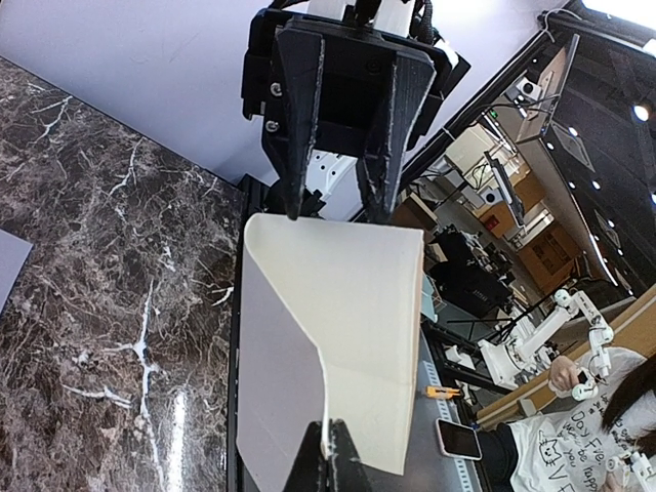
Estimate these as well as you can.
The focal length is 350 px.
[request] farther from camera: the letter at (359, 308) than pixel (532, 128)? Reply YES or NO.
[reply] NO
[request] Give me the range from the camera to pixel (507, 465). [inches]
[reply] About 26.9 inches
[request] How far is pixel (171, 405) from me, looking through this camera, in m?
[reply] About 0.318 meters
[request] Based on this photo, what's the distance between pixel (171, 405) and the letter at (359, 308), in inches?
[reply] About 11.6 inches
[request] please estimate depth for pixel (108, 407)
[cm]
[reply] About 26.8 centimeters
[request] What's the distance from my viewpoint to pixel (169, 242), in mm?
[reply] About 472 millimeters
